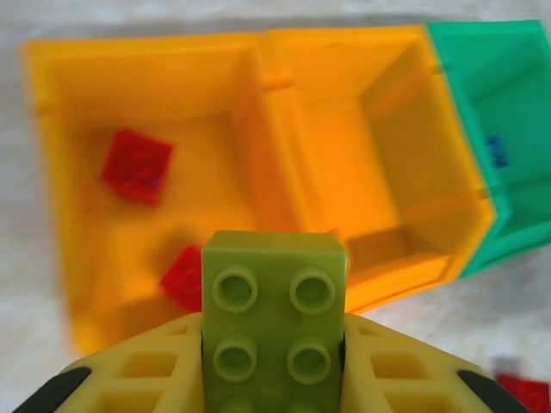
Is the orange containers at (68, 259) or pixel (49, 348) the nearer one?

the orange containers at (68, 259)

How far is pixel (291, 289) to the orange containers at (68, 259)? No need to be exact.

11 centimetres

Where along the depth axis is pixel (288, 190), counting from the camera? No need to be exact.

18 centimetres

